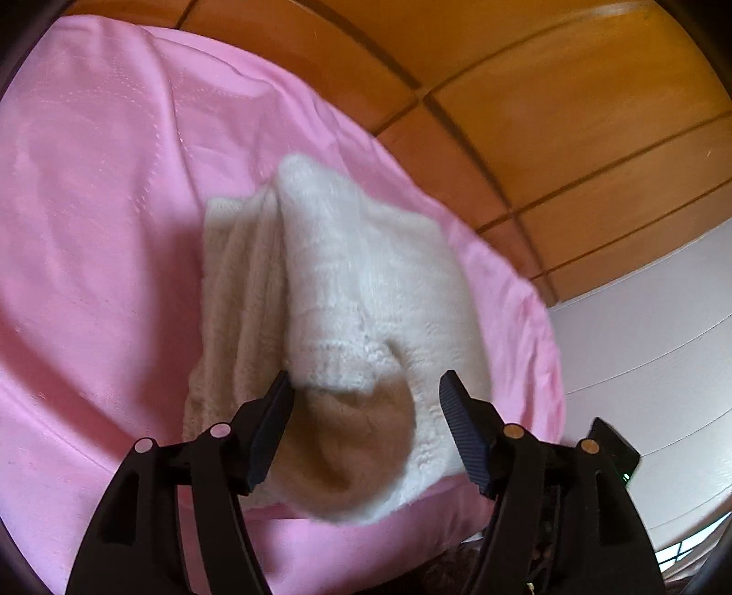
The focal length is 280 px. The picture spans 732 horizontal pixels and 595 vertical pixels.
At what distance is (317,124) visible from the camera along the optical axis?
0.296 meters

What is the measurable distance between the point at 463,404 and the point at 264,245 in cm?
12.0

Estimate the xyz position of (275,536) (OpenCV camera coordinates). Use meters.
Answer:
(-0.055, 0.140, 0.123)

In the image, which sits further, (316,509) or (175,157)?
(175,157)

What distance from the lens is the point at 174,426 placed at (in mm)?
112

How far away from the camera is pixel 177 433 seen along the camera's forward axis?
0.368 ft

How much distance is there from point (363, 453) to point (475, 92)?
0.502m

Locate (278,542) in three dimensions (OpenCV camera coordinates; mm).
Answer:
(-53, 145, 122)

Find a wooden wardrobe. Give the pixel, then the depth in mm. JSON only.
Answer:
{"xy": [526, 115], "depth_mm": 357}

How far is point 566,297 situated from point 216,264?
1315 mm

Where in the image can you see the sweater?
(348, 293)

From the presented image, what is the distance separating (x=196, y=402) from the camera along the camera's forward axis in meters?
0.119

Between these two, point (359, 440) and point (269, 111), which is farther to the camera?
point (269, 111)

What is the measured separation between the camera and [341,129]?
0.358m

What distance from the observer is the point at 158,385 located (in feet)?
0.374

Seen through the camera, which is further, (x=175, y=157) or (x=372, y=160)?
(x=372, y=160)

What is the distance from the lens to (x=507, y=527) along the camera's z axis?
41mm

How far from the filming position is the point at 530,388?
636 mm

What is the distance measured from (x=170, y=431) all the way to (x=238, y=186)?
180 millimetres
